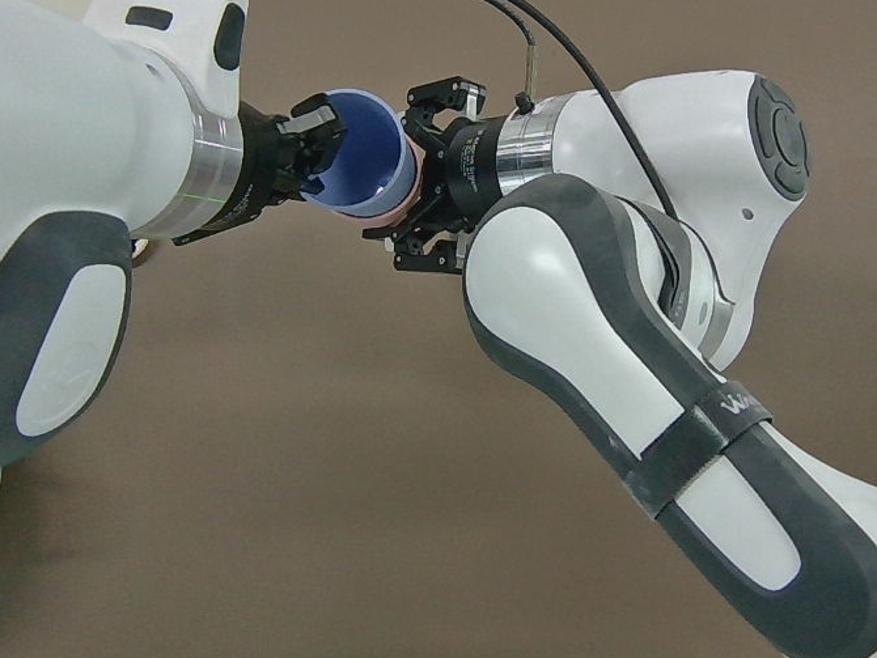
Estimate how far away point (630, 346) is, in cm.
38.8
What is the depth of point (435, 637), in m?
0.82
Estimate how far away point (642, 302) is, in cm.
39.9
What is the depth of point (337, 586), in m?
0.82
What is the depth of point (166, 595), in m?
0.81
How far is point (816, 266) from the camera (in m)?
0.85
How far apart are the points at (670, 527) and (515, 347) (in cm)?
10.7
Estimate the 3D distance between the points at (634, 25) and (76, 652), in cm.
77.9
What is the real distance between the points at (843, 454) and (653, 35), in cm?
44.0
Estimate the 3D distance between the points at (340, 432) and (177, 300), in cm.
19.9
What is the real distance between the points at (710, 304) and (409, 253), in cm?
26.5
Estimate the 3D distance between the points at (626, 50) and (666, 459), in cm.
58.2
